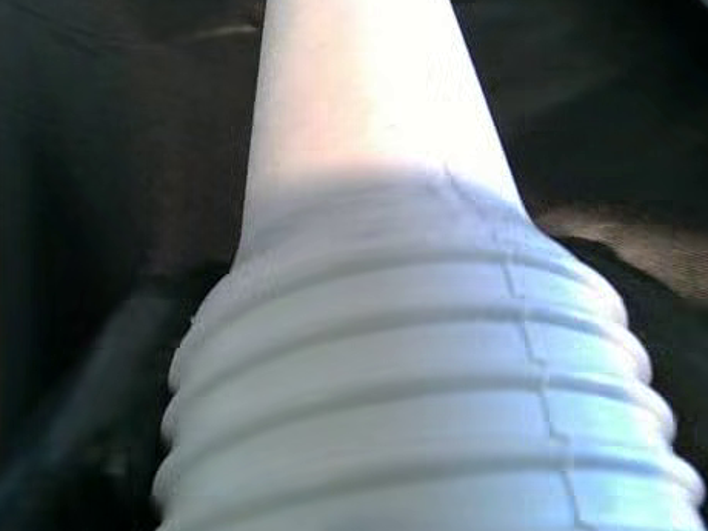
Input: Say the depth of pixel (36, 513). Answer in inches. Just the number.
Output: 2.4
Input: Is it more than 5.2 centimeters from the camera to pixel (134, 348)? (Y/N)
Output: Y
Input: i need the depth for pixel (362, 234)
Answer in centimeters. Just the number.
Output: 6.5
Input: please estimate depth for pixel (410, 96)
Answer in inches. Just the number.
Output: 3.3
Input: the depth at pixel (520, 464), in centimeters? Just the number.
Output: 5.9
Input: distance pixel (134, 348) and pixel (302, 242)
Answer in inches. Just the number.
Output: 0.9
